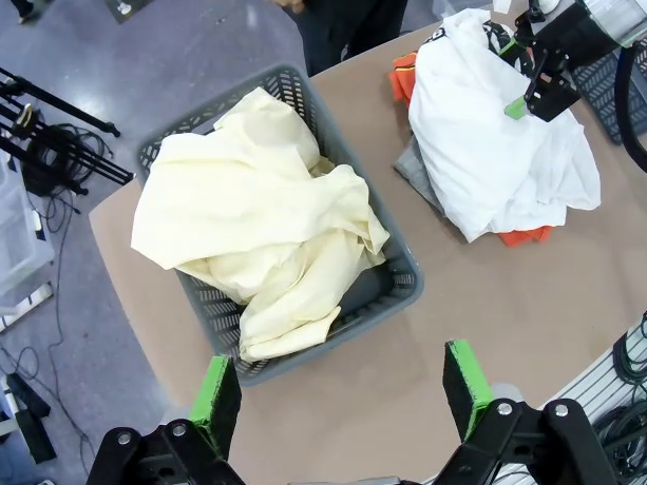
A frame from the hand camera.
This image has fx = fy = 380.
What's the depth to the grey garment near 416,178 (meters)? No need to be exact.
0.50 m
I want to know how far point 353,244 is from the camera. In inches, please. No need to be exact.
15 in
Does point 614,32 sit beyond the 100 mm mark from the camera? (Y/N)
Y
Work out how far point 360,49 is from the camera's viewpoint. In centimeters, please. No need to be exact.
112 cm
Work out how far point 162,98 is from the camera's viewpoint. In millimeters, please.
1490 mm
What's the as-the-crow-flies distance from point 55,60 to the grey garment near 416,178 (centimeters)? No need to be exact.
214 cm
